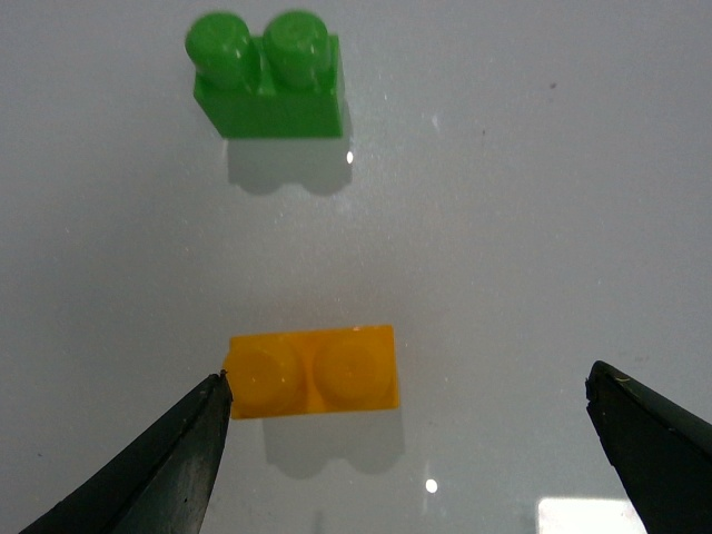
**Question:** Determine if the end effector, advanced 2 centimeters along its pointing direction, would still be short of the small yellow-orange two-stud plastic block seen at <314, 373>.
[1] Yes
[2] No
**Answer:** [1] Yes

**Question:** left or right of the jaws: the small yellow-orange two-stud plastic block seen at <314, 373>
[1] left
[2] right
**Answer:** [1] left

